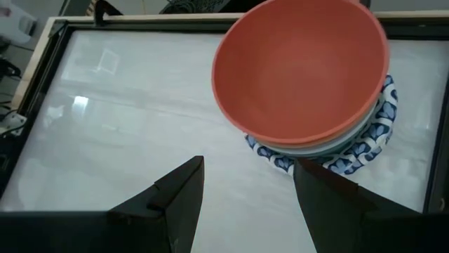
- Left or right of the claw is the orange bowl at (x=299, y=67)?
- Right
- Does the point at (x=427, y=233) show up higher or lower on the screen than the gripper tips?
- Lower
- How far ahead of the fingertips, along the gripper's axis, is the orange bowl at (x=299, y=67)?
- Approximately 0.167 meters
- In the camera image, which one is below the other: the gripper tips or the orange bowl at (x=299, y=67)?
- The gripper tips
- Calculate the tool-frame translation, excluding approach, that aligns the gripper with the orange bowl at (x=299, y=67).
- Right by 0.068 meters; up by 0.030 meters
